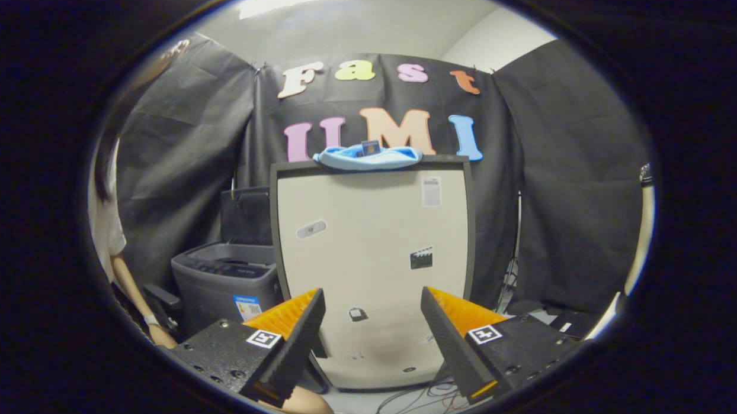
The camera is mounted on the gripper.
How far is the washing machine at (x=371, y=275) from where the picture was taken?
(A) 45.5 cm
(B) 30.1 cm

(B)

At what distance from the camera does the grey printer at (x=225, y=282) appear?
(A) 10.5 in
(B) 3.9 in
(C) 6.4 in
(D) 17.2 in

(A)

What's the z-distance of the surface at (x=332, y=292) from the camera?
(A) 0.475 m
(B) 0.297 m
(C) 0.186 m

(B)

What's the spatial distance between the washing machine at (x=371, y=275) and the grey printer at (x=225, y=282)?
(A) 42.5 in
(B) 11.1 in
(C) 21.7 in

(B)

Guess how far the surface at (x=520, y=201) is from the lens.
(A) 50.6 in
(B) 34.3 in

(B)

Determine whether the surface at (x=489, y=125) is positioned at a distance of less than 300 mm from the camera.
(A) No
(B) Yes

(A)

